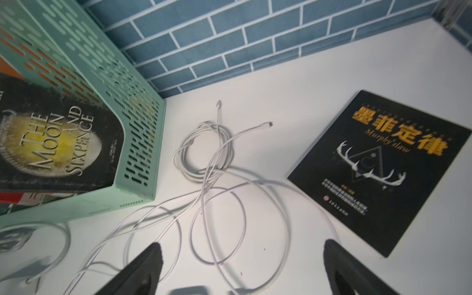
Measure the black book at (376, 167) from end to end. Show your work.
Actual size ~ 20.7 cm
Endpoints: (337, 217), (421, 111)
Apparent size = sqrt((421 - 337)**2 + (217 - 111)**2) = 135 px
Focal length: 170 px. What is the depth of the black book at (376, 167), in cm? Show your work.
Distance = focal length * actual size / apparent size = 170 * 20.7 / 135 = 26.1 cm
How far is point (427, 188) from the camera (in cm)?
21.3
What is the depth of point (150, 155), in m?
0.35
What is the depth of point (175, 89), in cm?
50.6
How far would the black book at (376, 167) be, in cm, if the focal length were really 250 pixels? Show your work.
Distance = focal length * actual size / apparent size = 250 * 20.7 / 135 = 38.3 cm
